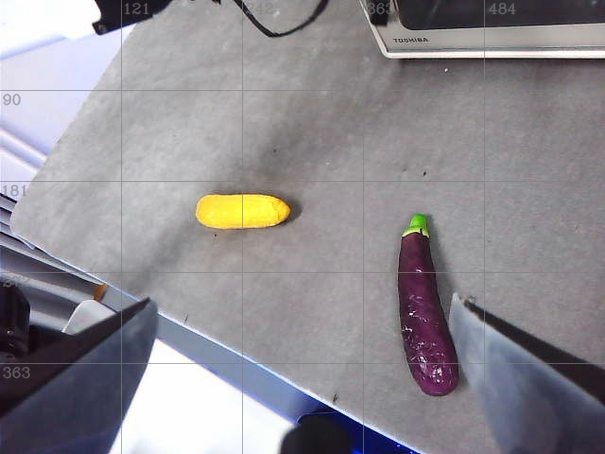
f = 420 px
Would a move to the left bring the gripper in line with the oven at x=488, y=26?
No
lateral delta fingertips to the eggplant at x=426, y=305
Right by 9.8 cm
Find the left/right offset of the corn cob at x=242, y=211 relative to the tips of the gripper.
Left by 8.0 cm
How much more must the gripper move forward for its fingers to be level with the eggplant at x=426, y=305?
~20.7 cm
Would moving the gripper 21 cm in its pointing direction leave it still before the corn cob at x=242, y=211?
Yes
